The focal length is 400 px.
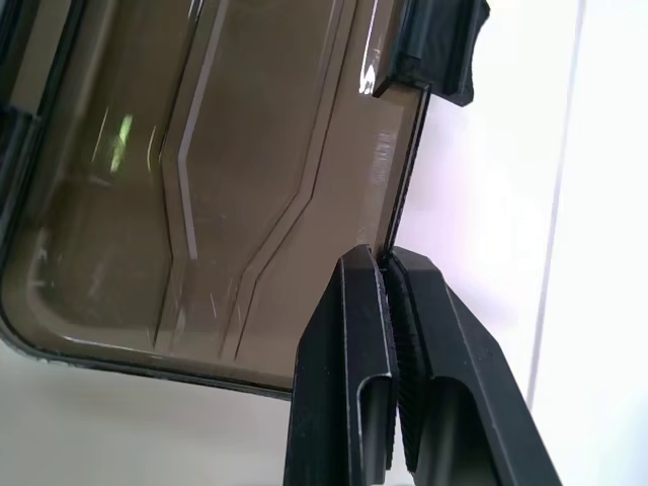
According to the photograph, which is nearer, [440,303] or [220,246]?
[440,303]

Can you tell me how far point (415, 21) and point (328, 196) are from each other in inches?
1.94

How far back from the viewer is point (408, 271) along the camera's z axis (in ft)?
0.248

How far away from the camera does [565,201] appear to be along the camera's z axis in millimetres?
223

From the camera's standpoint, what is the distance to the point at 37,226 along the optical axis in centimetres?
9.7

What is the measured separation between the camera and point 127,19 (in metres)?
0.105

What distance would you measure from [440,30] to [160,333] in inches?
4.00

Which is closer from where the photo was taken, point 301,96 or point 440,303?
point 440,303

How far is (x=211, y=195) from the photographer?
0.110m

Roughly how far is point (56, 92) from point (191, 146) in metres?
0.034

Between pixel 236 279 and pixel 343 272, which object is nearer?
pixel 343 272

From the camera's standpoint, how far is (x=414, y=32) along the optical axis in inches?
3.56

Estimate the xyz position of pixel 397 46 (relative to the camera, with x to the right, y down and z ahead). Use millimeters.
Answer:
(18, -45, 91)

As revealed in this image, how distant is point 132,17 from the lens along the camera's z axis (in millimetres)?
106

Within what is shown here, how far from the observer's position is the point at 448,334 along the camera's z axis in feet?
0.207

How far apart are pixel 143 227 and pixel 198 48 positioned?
0.052 metres

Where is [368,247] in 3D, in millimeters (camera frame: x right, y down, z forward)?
(12, 1, 97)

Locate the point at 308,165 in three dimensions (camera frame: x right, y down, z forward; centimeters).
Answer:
(-0.3, -2.2, 11.6)

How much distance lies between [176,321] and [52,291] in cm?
3.1

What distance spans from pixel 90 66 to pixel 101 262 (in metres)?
0.051

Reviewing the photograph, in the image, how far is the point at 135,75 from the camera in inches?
4.20
